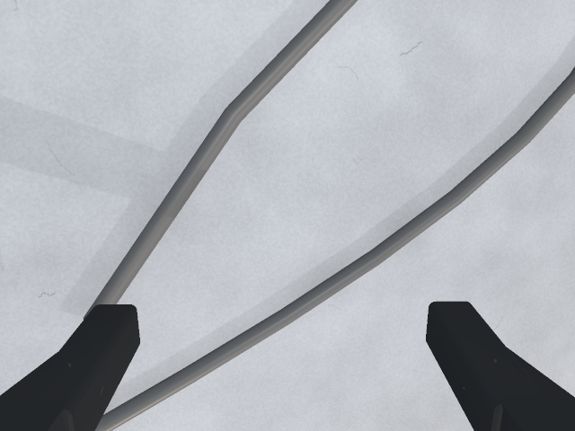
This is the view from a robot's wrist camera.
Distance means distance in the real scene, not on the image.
Q1. how far between pixel column 356, row 410 and pixel column 402, row 130
A rough figure will do.
A1. 10 centimetres

Q2. Could you check which is nearer to the camera, pixel column 477, row 4 or pixel column 356, row 410?
A2. pixel column 477, row 4

Q3. Quick one: depth of pixel column 390, row 235? A rough figure will do.
A3. 15 centimetres

Q4. Could you estimate how far pixel column 489, row 166 is from the camera? A rough figure will do.
A4. 15 centimetres

Q5. Checking: how far is pixel column 388, row 235 from my camera right now? A rough figure will do.
A5. 15 centimetres

Q6. need distance pixel column 489, row 166 to pixel column 390, row 235
A rough figure will do.
A6. 4 centimetres

Q7. depth of pixel column 402, row 130
A rough figure will do.
A7. 14 centimetres

